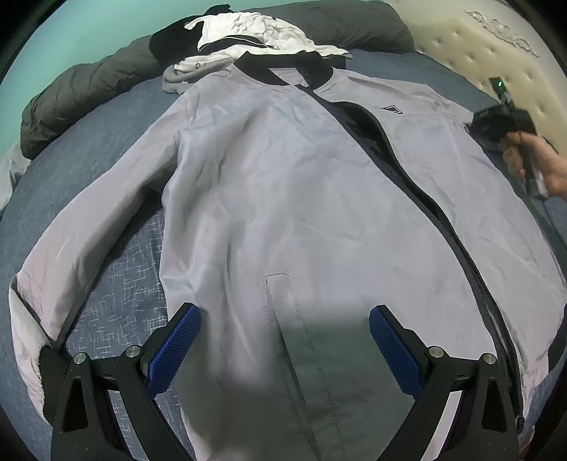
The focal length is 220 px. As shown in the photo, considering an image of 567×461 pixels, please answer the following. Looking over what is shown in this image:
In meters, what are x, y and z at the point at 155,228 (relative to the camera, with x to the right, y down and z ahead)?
(-0.124, -0.009, 0.183)

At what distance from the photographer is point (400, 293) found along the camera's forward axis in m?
0.148

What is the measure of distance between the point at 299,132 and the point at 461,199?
0.210m

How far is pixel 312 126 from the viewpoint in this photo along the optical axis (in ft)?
0.824

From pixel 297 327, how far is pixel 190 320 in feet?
0.232

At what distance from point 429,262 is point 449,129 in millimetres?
294

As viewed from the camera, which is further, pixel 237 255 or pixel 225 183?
pixel 225 183

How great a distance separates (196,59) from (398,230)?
1.841 feet

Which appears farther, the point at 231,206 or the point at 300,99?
the point at 300,99

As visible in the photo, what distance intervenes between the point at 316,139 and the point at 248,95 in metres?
0.171

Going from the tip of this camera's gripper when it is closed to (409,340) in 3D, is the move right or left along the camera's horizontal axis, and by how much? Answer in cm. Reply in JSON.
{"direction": "right", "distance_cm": 5.2}

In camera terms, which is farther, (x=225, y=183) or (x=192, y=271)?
(x=225, y=183)

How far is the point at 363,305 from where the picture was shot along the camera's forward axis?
0.478 ft

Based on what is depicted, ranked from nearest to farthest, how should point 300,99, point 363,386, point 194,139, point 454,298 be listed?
point 363,386 < point 454,298 < point 194,139 < point 300,99

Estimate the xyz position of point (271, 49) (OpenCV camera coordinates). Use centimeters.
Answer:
(-3.6, -45.5, 38.8)

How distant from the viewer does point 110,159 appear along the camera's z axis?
264 mm

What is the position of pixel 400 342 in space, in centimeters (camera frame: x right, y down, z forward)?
(4.8, 4.4, 7.7)

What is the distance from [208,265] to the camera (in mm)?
149

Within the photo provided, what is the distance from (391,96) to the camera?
330mm

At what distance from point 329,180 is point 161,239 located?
167 mm

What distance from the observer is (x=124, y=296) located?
0.149 metres

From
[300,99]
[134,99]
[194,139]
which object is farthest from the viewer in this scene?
[134,99]

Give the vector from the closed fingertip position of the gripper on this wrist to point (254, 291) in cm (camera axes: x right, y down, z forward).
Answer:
(-2.2, 0.3, 2.2)

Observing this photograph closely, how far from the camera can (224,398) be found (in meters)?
0.112

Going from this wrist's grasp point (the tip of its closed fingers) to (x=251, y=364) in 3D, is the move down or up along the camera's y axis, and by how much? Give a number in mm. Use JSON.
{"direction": "down", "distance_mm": 48}

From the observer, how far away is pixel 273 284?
155 mm

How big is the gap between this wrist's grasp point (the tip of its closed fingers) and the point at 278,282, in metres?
0.026
